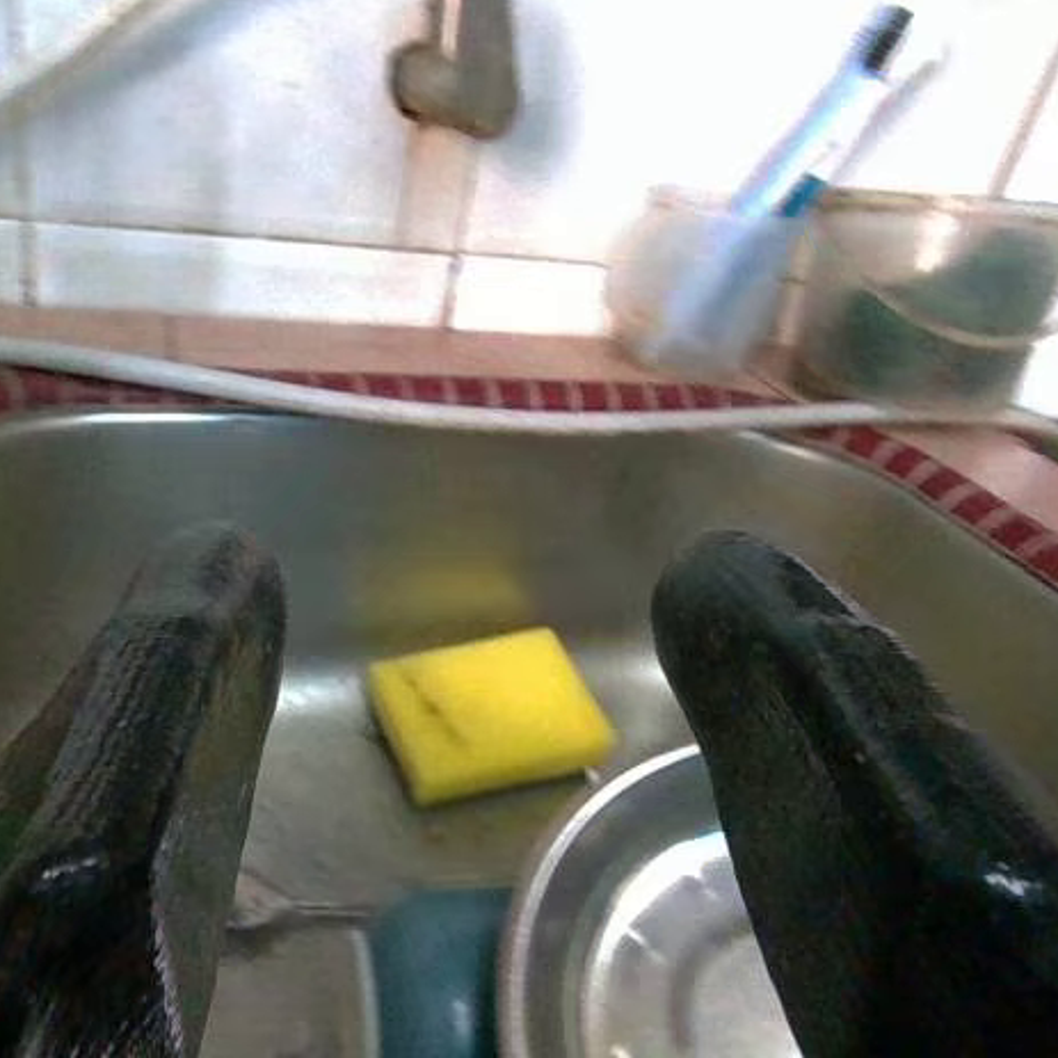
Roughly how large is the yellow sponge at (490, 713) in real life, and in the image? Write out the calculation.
Real span ≈ 9.3 cm
Endpoints: (388, 736), (588, 693)
Span in the image = √((588 - 388)² + (736 - 693)²) = 205 px
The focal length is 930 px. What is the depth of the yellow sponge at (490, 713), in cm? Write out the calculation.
Distance = focal length · real span / span in the image = 930 · 9.3 / 205 = 42.2 cm
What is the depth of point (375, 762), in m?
0.398
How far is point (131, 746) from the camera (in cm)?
6.4
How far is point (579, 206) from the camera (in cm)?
43.4
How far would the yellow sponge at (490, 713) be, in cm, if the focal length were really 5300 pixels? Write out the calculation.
Distance = focal length · real span / span in the image = 5300 · 9.3 / 205 = 240.4 cm
